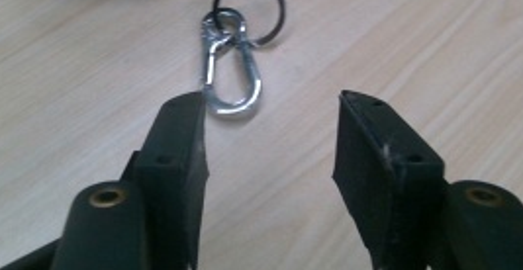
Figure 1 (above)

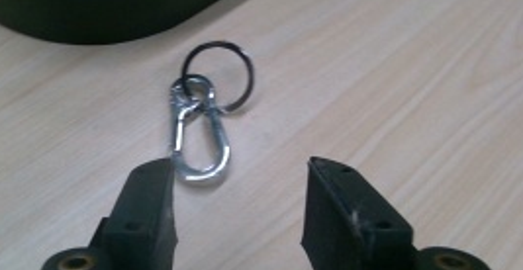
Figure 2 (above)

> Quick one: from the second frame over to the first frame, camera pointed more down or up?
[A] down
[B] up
[A] down
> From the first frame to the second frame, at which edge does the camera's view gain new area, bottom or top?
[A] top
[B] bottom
[A] top
